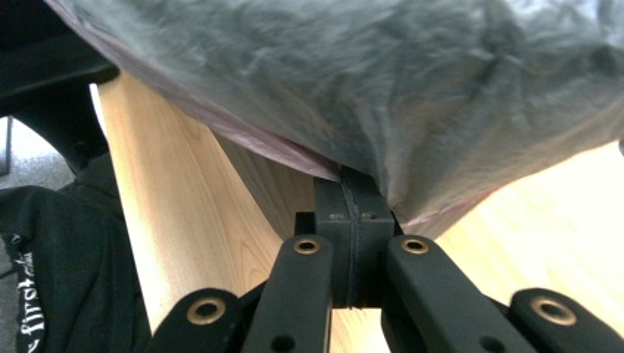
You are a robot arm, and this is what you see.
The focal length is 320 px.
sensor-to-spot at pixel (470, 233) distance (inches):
12
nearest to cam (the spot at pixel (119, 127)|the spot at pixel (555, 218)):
spot at pixel (555, 218)
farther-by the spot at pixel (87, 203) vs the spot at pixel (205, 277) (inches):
3
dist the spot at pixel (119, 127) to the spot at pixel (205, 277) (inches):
9
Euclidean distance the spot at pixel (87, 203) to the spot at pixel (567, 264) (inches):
20
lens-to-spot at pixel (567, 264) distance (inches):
11
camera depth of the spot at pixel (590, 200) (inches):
12
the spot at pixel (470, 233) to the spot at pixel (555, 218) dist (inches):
3
